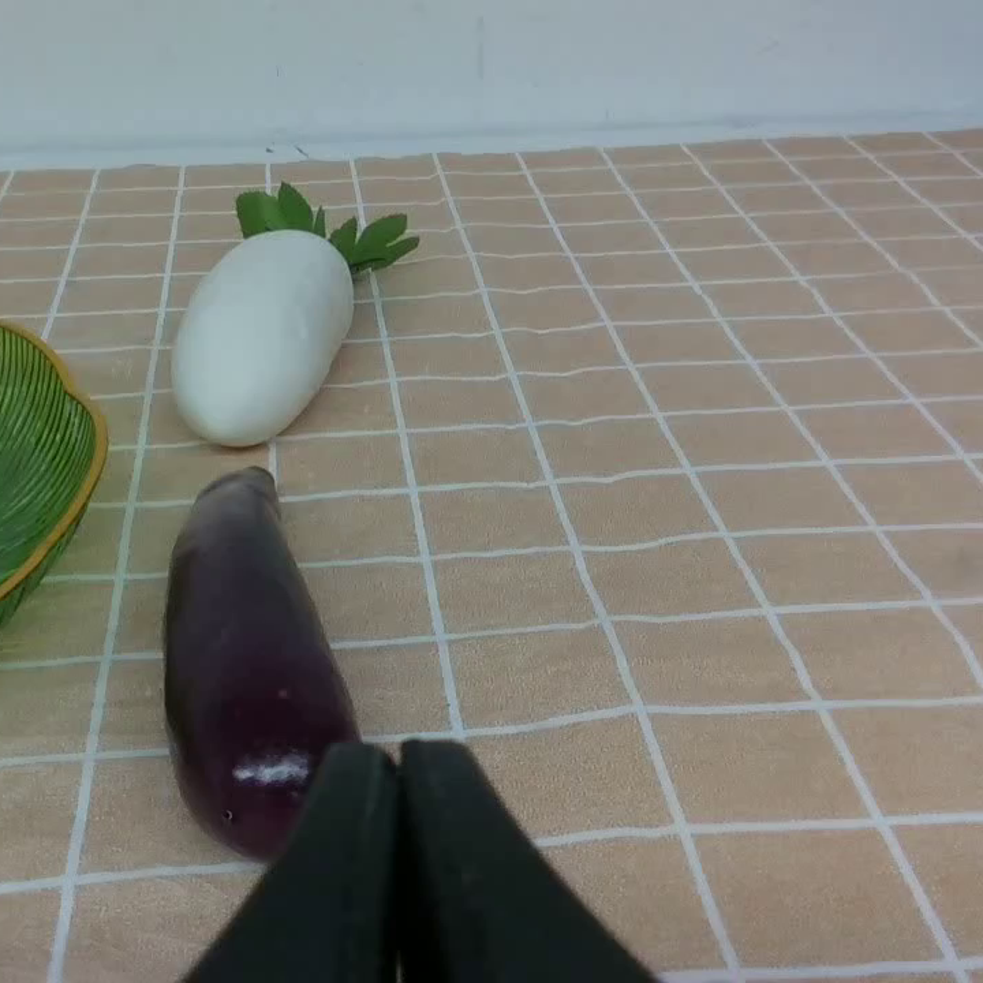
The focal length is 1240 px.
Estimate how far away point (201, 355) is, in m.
0.436
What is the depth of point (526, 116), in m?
0.719
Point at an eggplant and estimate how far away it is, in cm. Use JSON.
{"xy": [260, 711], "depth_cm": 27.8}
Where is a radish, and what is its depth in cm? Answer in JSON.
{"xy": [266, 322], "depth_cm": 44.1}
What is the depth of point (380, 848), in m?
0.094
